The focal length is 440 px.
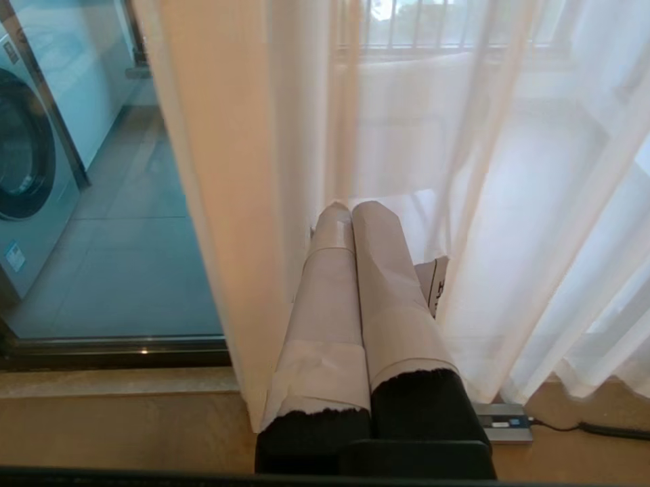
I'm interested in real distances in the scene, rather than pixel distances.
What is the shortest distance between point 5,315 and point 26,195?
43.2 centimetres

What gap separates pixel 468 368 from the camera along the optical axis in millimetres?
1210

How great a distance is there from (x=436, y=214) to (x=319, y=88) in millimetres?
327

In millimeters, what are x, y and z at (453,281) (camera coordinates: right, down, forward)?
(245, 73, 840)

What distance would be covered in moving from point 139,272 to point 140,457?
504mm

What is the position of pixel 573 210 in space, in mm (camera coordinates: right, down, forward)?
(421, -55, 745)

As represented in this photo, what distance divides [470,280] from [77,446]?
43.68 inches

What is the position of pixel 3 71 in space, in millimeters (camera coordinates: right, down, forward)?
(-575, -309, 770)

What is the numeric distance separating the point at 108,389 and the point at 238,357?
59.8cm

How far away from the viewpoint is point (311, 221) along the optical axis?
0.74 meters

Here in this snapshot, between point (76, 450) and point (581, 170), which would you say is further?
point (76, 450)

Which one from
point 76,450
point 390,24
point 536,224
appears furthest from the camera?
point 76,450

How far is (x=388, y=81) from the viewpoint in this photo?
60.5cm

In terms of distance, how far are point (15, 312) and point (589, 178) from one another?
1.41m

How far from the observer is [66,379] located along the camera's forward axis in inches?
50.45

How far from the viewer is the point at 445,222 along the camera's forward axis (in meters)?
0.78

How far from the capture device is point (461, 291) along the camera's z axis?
2.972 ft

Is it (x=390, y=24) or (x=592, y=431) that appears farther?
(x=592, y=431)

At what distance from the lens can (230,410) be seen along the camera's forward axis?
1247mm

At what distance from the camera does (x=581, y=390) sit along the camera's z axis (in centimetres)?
126.7

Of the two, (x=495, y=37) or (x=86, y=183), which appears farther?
(x=86, y=183)

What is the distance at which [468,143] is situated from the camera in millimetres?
667

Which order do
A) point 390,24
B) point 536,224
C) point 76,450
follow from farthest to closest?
1. point 76,450
2. point 536,224
3. point 390,24
